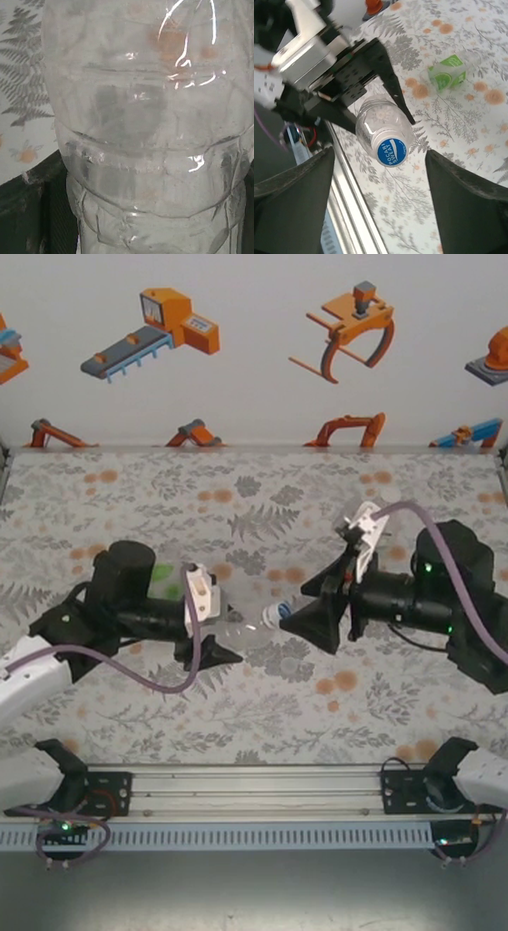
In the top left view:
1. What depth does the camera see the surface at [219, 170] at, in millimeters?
The camera is 86 mm from the surface at [219, 170].
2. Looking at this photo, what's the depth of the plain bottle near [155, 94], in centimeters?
Around 7 cm.
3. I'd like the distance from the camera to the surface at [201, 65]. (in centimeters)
7 cm, roughly.
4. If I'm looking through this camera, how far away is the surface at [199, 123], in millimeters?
The camera is 77 mm from the surface at [199, 123].
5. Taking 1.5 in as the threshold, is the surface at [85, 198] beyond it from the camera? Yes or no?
yes
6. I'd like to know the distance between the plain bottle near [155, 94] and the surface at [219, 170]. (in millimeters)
27 mm
